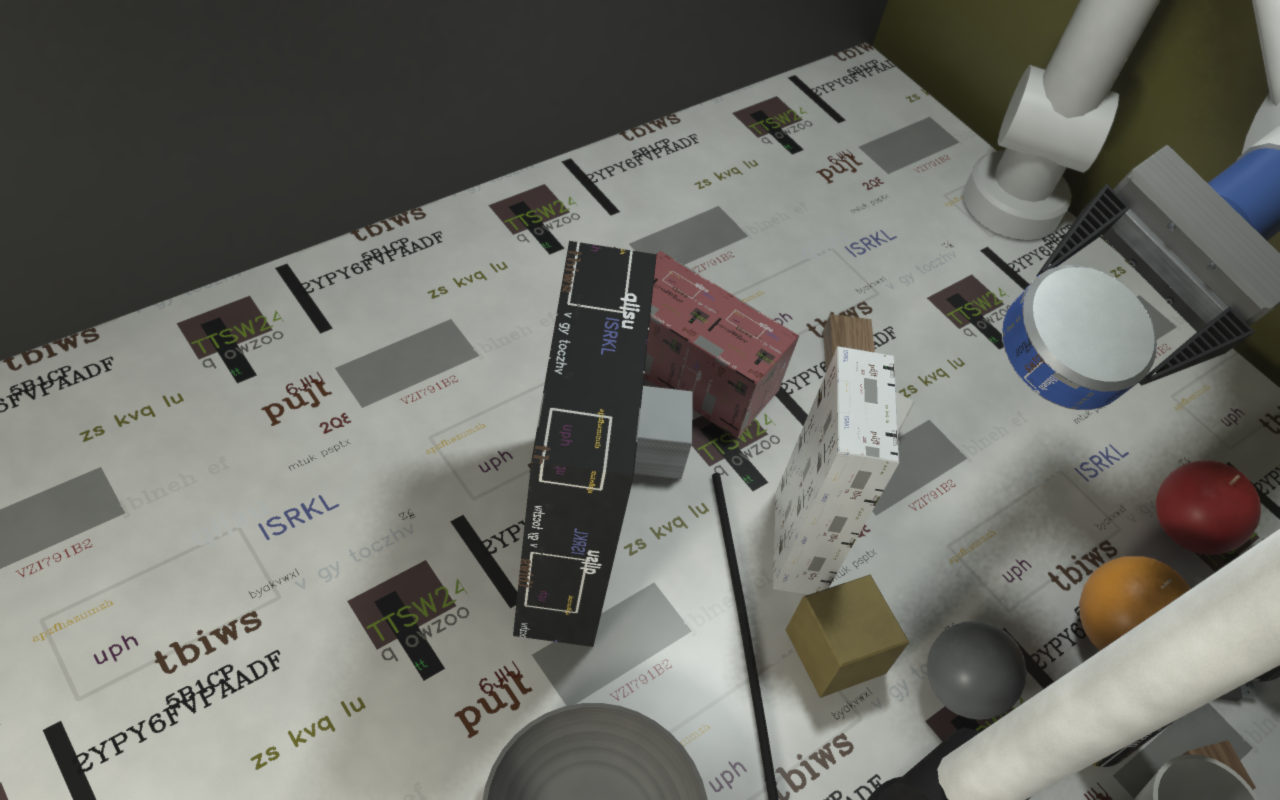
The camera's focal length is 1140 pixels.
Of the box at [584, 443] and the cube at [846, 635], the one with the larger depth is the cube.
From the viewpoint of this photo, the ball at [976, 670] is 76.4 centimetres away.
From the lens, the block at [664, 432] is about 86.2 centimetres away.
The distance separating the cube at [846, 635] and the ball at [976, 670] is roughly 8.8 centimetres.
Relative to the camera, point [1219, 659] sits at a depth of 43.9 centimetres.
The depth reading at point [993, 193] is 110.7 centimetres.
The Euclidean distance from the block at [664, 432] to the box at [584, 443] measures 22.9 centimetres.
